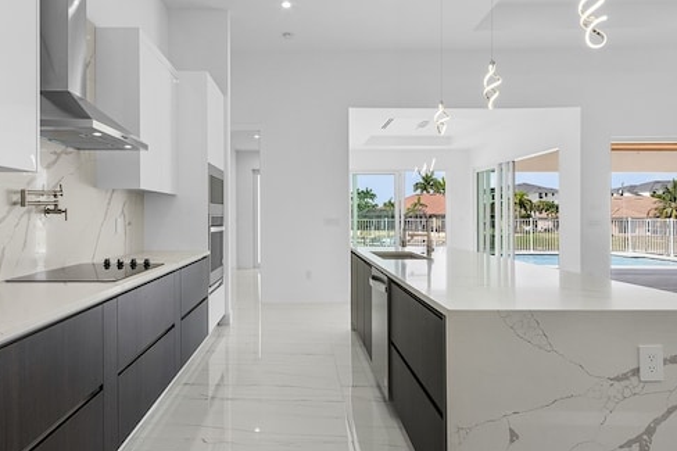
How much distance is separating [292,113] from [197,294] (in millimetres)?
3398

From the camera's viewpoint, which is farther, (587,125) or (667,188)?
(667,188)

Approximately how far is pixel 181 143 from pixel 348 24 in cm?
249

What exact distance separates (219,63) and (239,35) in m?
0.79

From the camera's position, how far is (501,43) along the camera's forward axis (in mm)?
6176

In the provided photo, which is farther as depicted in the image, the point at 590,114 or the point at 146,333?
the point at 590,114

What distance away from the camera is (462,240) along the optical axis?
11.6 meters

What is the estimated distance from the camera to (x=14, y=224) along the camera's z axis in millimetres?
2479

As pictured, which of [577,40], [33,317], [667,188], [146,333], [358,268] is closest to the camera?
[33,317]

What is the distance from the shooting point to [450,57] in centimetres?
645

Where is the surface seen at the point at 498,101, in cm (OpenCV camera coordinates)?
(209, -161, 638)

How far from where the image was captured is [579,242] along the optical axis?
6445 millimetres

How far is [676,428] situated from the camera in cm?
166

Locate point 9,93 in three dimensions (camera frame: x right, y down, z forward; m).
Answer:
(-1.23, -0.49, 1.85)

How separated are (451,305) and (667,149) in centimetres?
1117

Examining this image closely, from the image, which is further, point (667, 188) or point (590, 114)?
point (667, 188)

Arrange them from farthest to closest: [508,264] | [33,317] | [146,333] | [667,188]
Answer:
[667,188] > [508,264] > [146,333] > [33,317]

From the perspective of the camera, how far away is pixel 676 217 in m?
11.7

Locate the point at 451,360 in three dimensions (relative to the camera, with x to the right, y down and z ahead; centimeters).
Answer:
(39, 46, 169)

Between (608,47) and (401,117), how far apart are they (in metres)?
2.84

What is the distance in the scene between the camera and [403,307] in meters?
2.46

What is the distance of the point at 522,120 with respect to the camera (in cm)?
808

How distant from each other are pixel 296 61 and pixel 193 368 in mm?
4246
